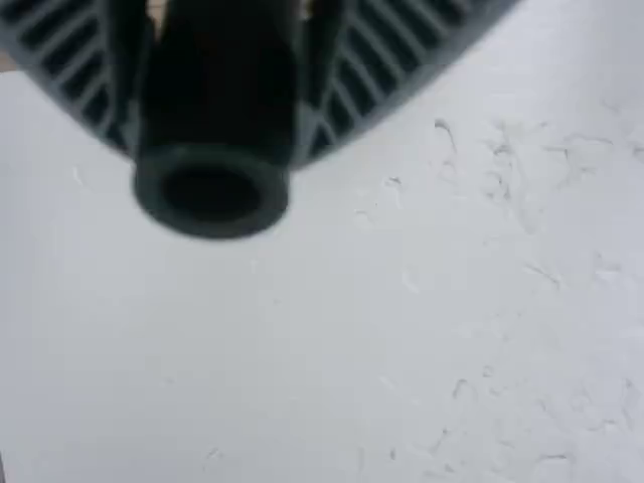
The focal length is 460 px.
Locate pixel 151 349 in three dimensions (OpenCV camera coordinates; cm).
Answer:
(-9.9, 6.9, 27.5)

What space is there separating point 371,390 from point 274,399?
0.06 meters

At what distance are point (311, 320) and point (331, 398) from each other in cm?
4.7

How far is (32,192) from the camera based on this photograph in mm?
286

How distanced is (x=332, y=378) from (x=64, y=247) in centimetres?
18.2

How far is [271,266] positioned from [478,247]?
126mm

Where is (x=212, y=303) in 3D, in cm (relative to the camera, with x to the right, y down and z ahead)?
(-6.3, 4.2, 27.8)

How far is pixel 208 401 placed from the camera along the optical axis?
0.887 ft

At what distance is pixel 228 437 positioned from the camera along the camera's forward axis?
267mm

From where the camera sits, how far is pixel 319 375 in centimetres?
27.2

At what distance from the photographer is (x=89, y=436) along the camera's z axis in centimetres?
26.9

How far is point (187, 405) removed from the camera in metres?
0.27

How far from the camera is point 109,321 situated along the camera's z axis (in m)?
0.28

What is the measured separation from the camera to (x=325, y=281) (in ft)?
0.92
